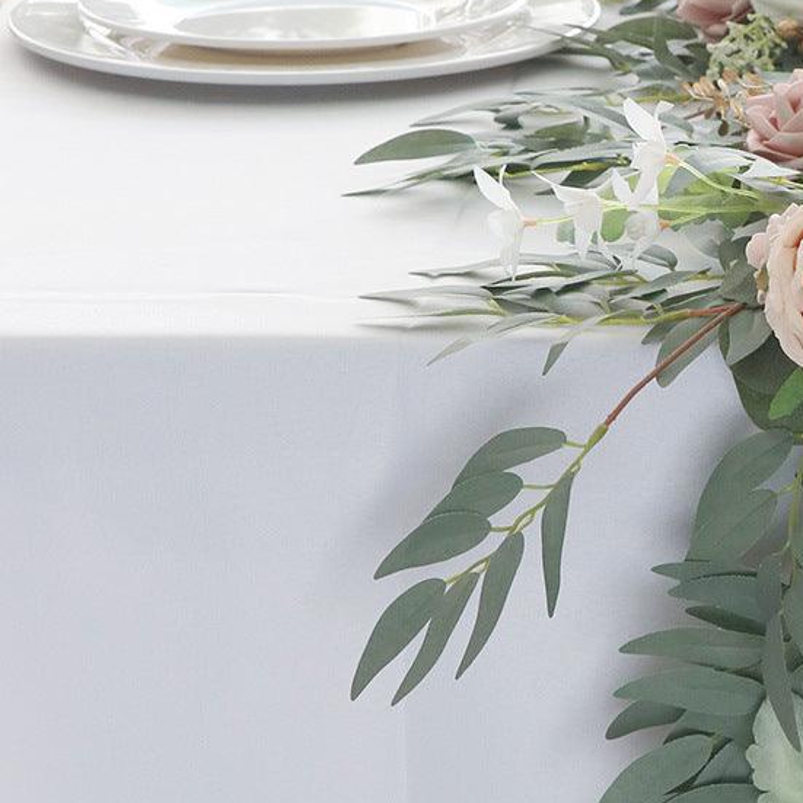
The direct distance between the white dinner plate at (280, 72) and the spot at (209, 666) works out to thirty-four centimetres.
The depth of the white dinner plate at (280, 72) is one hundred sixty centimetres.
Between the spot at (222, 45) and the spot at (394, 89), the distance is eight centimetres.
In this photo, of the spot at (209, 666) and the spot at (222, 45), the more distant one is the spot at (222, 45).
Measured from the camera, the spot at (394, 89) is one hundred sixty-four centimetres away.
